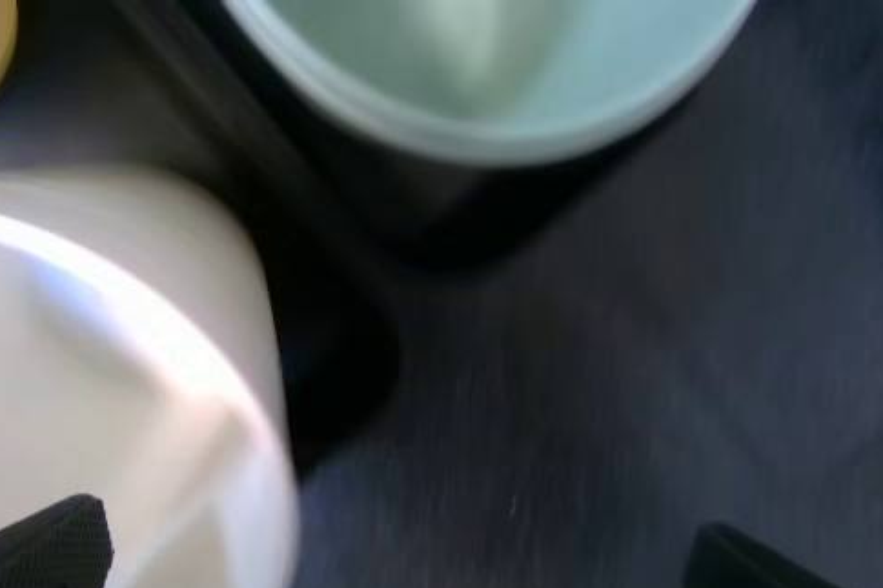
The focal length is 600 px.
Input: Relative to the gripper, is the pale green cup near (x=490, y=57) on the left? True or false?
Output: False.
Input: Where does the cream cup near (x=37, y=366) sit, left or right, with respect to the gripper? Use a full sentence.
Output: The side of the gripper that the cream cup near (x=37, y=366) is on is the left.
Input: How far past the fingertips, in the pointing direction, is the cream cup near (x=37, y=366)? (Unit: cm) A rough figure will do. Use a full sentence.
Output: Depth-wise, along the approach, the cream cup near (x=37, y=366) lies in front of the fingers by 5 cm.
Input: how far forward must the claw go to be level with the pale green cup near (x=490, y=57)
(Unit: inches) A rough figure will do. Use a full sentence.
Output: Along the tool axis, the pale green cup near (x=490, y=57) sits beyond the tool tip by 4 in.
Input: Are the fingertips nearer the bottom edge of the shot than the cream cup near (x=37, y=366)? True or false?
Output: True.
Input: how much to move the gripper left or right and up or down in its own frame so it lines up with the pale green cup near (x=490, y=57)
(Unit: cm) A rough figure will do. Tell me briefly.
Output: Go 2 cm right and 7 cm up.
